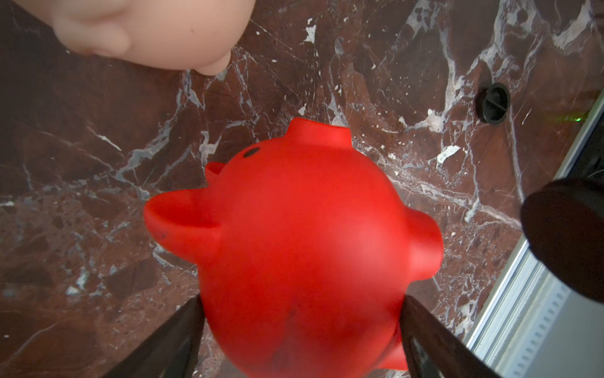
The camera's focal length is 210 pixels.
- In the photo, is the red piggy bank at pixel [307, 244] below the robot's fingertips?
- No.
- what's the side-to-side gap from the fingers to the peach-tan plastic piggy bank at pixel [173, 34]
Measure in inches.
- 1.8 inches to the left.
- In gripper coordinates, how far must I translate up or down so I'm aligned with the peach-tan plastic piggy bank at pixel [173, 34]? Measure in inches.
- 3.9 inches up.
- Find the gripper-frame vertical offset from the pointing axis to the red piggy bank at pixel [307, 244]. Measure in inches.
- 1.7 inches up.
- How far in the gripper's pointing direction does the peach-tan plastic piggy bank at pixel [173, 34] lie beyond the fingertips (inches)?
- 1.1 inches.
